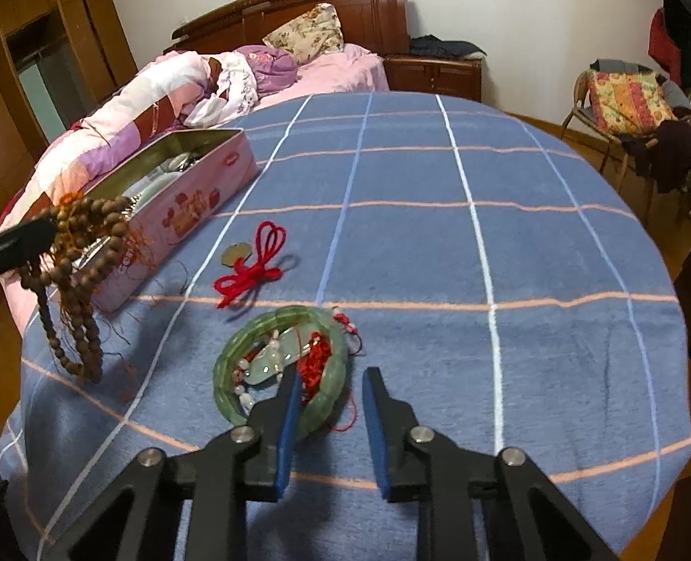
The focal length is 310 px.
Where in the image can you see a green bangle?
[281, 367]

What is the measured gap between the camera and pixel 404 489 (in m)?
0.062

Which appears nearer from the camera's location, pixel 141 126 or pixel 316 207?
pixel 316 207

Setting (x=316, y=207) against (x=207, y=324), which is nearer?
(x=207, y=324)

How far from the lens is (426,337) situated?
0.140 m

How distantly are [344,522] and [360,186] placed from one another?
0.219 meters

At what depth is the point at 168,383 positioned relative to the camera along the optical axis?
0.141 meters

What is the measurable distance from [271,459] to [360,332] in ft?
0.286

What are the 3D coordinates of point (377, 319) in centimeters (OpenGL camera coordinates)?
(1.6, -1.9, -15.2)

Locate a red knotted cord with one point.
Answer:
(259, 267)

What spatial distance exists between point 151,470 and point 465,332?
0.446 ft

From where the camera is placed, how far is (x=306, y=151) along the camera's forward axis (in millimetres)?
289

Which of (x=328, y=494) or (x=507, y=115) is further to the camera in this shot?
(x=507, y=115)

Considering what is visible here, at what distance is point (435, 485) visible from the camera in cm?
5.6

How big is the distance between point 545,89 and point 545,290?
2.085 m

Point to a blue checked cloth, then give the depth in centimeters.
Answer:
[436, 256], 17.3 centimeters

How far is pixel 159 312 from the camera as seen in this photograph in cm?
17.8

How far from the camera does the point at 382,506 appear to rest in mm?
90

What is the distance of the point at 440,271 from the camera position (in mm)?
165

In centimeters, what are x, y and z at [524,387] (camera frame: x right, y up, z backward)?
(7.9, -4.5, -11.2)
